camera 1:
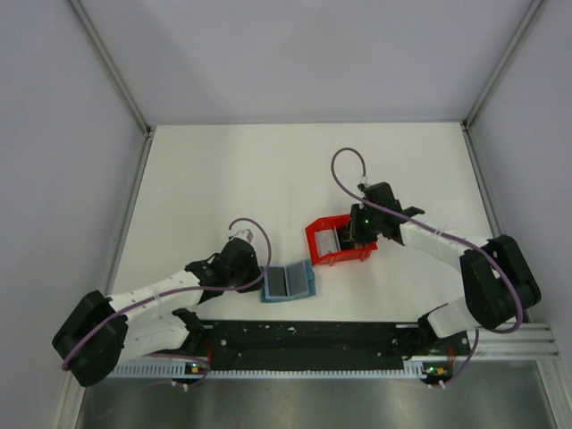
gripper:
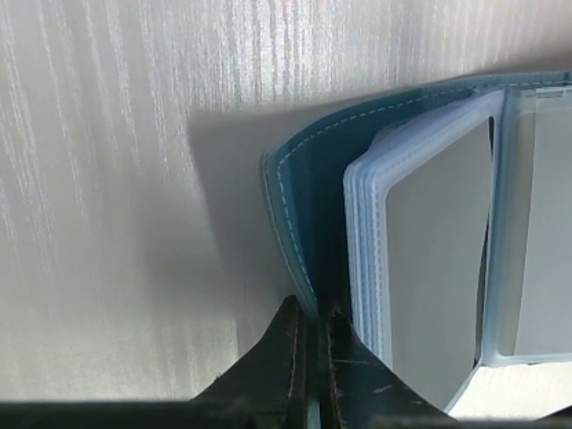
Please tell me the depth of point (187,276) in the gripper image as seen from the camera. 5.3 in from the camera.
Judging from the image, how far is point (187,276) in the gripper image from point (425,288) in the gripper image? roughly 2.3 in
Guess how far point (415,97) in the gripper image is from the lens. 5.5 in, roughly.
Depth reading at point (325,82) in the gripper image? It's 5.1 in away.
